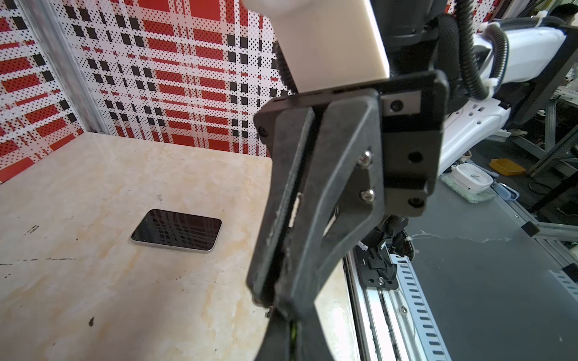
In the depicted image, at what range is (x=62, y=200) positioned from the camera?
41.1cm

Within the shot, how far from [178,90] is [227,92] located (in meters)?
0.139

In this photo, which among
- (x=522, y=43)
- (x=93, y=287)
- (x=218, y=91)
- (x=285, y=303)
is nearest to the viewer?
(x=285, y=303)

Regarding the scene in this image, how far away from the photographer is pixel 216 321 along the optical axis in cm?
30.0

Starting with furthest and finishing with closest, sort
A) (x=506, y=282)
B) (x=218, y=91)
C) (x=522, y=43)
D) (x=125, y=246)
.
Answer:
(x=218, y=91)
(x=506, y=282)
(x=125, y=246)
(x=522, y=43)

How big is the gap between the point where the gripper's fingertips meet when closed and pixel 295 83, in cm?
9.7

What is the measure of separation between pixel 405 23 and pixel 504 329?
491 mm

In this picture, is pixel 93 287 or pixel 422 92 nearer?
pixel 422 92

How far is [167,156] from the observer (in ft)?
1.825

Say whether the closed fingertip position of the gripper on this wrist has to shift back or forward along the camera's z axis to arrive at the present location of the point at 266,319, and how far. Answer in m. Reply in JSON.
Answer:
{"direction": "forward", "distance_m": 0.215}

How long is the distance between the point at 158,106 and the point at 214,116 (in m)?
0.165

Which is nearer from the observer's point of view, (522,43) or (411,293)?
(522,43)

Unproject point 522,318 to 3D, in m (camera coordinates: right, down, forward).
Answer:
(0.414, 0.235, 0.363)

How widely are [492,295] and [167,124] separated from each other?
89.4cm

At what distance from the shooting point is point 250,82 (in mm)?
556

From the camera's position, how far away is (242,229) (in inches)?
16.60

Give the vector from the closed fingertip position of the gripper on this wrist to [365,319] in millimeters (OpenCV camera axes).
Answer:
(119, 164, 235)

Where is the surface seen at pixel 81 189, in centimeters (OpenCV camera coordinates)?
(-45.6, 2.2, 43.8)

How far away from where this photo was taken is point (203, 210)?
44.3 cm

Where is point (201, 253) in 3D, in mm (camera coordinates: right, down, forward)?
(-167, 129, 372)

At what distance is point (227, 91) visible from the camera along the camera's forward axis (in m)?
0.571

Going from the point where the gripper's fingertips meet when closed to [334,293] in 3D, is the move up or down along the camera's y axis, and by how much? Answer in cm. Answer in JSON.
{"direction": "down", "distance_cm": 13.8}

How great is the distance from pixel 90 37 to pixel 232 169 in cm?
45.6

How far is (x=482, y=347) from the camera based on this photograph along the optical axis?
1.051 feet

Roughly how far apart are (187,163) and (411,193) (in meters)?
0.563

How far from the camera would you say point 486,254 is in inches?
17.97

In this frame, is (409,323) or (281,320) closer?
(281,320)
